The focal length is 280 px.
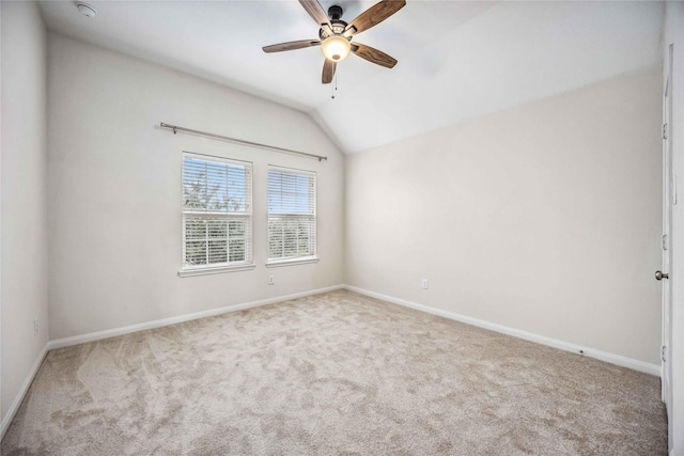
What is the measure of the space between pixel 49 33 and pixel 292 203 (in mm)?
3073

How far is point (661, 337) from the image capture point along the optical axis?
223 centimetres

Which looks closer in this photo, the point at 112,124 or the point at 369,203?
the point at 112,124

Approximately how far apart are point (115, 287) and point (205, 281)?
0.90 meters

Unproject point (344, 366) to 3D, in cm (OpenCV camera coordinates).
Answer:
(2, 117, 239)

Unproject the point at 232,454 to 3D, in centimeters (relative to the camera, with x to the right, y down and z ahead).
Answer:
(-57, 118, 148)

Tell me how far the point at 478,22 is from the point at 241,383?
142 inches

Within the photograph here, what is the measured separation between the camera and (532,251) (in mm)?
2932

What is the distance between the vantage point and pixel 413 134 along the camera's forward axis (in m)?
4.04

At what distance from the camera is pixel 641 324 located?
2.34m

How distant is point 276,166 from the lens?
14.0ft

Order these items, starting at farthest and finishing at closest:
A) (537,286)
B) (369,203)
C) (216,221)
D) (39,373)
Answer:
1. (369,203)
2. (216,221)
3. (537,286)
4. (39,373)

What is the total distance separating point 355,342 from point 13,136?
3.06m

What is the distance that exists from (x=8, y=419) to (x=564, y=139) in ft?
15.3

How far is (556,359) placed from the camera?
252 centimetres

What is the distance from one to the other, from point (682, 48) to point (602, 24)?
4.68ft

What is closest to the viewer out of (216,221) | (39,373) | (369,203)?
(39,373)

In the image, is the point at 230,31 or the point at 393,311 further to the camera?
the point at 393,311

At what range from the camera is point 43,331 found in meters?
2.54

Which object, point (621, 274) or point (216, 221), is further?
point (216, 221)

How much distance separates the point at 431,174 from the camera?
3850 mm

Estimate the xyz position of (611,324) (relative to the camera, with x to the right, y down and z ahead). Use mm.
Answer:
(2342, 835, 2469)

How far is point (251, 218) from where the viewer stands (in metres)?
4.04
